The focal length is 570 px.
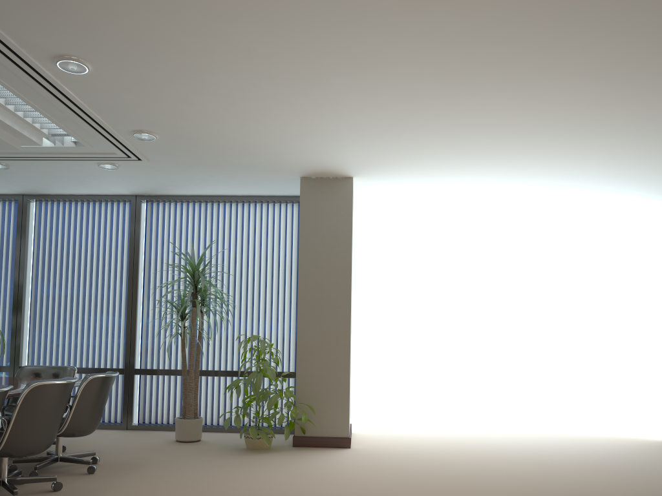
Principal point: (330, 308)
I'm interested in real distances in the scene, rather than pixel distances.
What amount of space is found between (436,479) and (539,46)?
341cm

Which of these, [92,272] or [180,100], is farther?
[92,272]

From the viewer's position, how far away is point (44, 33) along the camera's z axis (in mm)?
3541

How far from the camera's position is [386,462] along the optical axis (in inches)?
219

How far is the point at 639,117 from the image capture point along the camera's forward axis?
4.66 metres

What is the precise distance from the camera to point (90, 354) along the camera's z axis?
24.5 ft

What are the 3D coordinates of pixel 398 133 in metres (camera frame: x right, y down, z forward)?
(0.60, -1.57, 5.10)

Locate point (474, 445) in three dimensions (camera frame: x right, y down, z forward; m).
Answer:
(1.66, 1.59, 6.62)

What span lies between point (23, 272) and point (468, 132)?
19.2 feet

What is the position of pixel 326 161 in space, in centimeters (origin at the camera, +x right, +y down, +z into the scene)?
(-4, -153, 592)

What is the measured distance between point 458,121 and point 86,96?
9.86 ft

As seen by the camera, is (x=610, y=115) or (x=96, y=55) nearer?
(x=96, y=55)

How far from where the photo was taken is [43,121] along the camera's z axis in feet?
16.5

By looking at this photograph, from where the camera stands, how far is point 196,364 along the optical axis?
670 centimetres

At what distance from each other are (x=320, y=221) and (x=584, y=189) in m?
3.18

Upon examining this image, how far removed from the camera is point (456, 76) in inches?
158

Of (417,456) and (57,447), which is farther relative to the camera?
(417,456)

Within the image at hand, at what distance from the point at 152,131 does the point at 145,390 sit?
3604 mm

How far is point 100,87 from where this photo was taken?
169 inches

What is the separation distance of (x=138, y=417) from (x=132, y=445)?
49.1 inches

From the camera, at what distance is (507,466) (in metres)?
5.47

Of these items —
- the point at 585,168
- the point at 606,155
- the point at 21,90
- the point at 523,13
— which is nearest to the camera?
the point at 523,13

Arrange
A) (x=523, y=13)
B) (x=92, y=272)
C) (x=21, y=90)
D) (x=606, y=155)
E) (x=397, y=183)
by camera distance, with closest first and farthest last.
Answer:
(x=523, y=13) < (x=21, y=90) < (x=606, y=155) < (x=397, y=183) < (x=92, y=272)
